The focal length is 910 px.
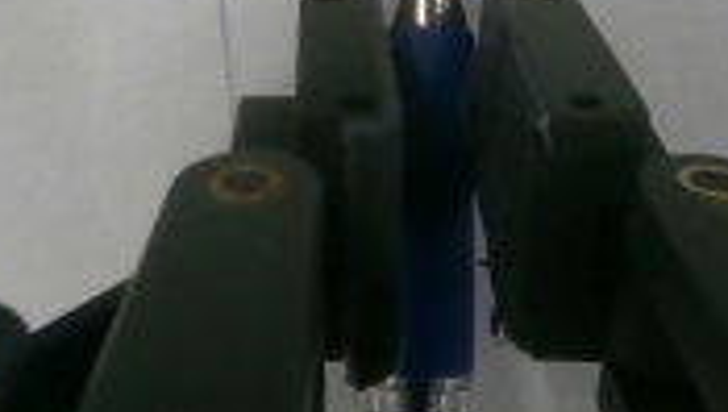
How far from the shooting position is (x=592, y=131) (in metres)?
0.080

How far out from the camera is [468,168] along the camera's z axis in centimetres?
9.9

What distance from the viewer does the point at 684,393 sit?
0.076 m

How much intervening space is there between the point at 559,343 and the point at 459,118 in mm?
27

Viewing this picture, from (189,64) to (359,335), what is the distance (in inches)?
1.76

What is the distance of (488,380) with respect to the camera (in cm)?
10.1

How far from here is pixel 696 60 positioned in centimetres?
10.8

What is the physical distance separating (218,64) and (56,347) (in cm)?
4.9

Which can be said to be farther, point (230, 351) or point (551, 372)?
point (551, 372)

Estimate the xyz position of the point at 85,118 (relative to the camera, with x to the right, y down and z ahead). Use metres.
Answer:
(-0.035, -0.011, 0.112)

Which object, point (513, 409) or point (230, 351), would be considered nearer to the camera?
point (230, 351)

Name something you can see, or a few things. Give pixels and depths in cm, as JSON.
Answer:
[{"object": "blue ballpoint pen", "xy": [434, 181], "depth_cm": 9.9}]

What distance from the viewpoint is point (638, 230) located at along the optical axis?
78 millimetres

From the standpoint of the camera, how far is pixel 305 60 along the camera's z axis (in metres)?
0.090

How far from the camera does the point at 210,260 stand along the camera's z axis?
0.070m

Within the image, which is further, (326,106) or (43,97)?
(43,97)

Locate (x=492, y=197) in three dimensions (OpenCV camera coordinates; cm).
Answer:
(1.3, -0.1, 9.3)

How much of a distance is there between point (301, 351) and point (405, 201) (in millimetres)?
40
